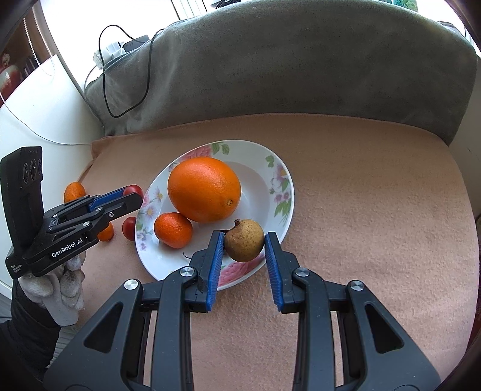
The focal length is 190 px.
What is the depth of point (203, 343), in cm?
12.1
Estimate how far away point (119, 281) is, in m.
0.180
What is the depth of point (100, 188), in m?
0.328
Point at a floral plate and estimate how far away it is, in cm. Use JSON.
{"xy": [266, 182], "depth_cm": 18.8}
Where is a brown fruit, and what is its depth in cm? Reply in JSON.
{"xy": [243, 241], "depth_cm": 11.3}
